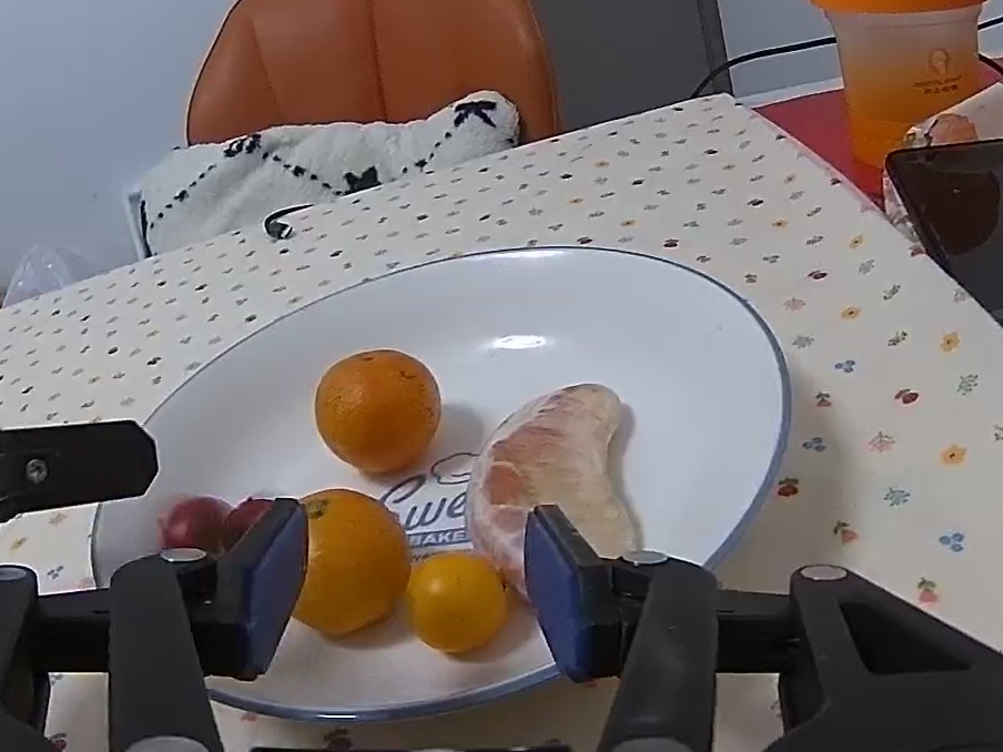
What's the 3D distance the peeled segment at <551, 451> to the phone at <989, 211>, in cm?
approx. 21.9 centimeters

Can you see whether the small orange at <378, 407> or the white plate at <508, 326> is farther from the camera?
the white plate

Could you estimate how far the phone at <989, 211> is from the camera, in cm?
approx. 27.9 centimeters

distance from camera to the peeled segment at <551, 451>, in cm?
approx. 23.1 centimeters

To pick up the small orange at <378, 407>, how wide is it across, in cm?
approx. 4.0 centimeters

